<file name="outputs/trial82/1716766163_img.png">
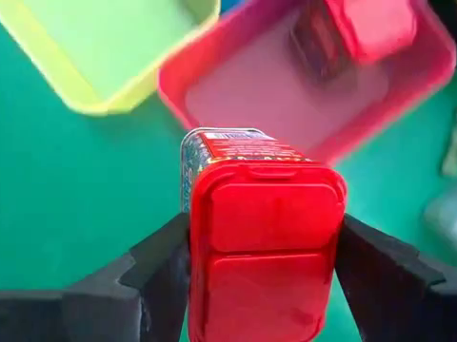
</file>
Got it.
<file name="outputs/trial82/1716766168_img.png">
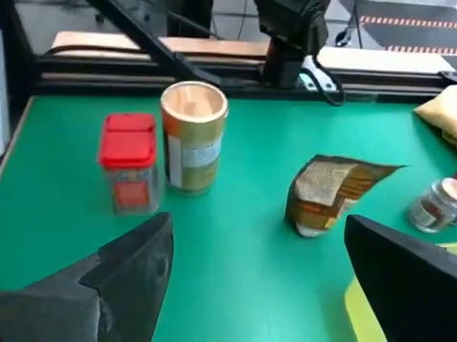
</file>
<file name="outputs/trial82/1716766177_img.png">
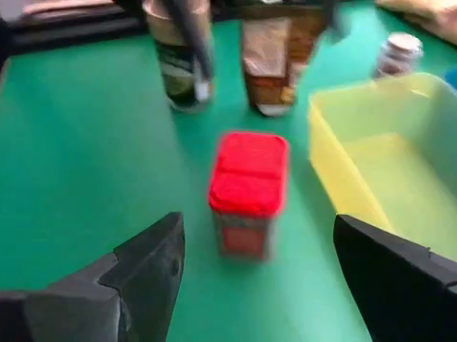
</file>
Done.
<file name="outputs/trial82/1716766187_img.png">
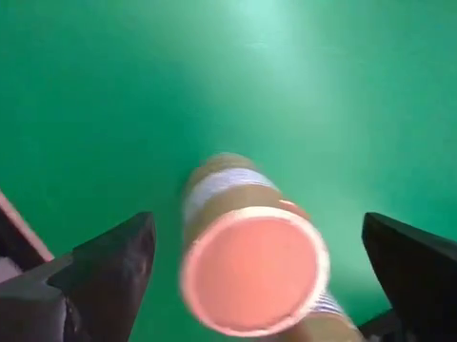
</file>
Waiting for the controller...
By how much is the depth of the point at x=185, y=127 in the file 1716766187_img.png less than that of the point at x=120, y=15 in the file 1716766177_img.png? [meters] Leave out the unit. 0.248
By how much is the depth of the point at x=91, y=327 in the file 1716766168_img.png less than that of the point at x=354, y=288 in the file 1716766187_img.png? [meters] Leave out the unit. 0.267
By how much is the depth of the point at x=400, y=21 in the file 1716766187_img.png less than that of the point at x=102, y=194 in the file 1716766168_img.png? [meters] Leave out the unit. 0.095
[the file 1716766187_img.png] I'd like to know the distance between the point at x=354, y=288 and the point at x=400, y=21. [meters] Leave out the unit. 0.257
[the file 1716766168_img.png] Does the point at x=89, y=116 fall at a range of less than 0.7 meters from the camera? yes
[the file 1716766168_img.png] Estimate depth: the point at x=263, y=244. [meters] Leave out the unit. 0.323
